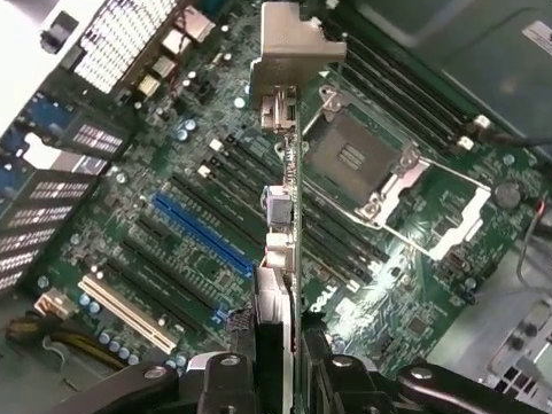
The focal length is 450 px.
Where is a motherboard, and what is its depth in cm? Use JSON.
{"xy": [154, 262], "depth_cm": 34.6}
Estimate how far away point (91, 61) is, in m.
0.257
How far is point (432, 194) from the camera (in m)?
0.352
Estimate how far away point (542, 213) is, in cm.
34.4
